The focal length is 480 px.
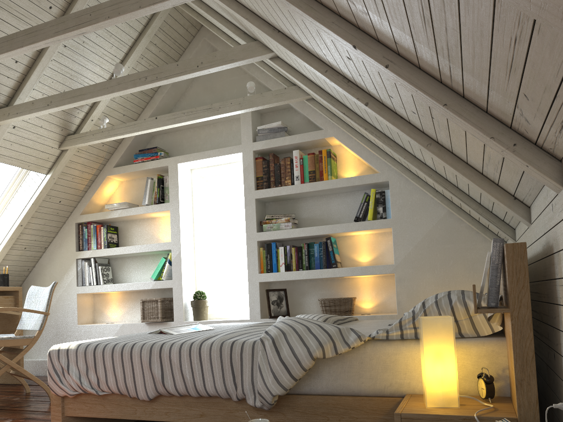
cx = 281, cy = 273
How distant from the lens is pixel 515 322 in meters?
1.21

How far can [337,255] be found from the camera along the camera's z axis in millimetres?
3627

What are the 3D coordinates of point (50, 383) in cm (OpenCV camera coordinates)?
(-97, 46, 203)

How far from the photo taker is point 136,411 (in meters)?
1.94

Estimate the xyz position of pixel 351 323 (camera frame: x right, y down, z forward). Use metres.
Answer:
(0.38, 0.27, 2.62)

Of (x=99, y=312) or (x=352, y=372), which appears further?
(x=99, y=312)

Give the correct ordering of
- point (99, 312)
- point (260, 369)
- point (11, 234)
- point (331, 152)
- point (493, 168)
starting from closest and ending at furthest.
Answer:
1. point (493, 168)
2. point (260, 369)
3. point (331, 152)
4. point (11, 234)
5. point (99, 312)

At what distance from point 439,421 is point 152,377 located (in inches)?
42.1

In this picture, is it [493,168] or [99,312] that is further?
[99,312]

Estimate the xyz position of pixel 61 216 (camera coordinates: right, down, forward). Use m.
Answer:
(-2.00, -0.52, 4.41)

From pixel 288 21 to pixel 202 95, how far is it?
277cm

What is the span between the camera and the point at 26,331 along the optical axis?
463 centimetres

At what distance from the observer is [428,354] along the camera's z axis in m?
1.35

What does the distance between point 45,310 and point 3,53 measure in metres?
1.56

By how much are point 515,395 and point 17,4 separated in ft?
11.0

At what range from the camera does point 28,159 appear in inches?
146

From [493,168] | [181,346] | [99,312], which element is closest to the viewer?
[493,168]

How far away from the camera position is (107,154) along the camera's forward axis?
4.26 m

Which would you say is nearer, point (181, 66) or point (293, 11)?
point (293, 11)

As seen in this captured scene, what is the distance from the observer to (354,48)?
1.17 meters

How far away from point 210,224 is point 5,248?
1756 mm

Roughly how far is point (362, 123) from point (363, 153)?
3.67 ft

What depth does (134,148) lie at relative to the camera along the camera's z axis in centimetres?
433
